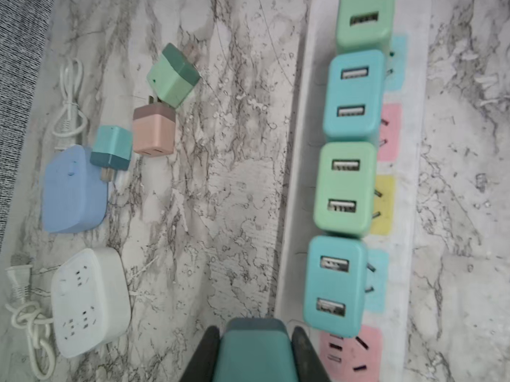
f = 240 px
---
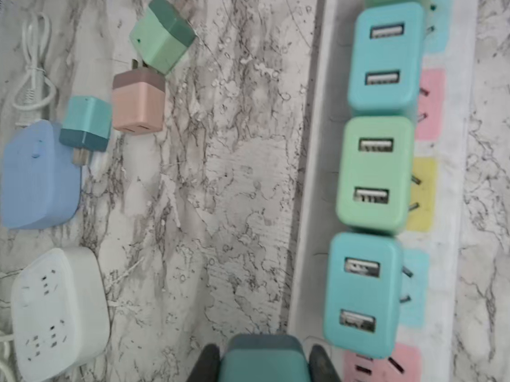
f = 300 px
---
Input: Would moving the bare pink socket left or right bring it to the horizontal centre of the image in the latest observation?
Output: left
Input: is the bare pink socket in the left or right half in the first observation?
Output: right
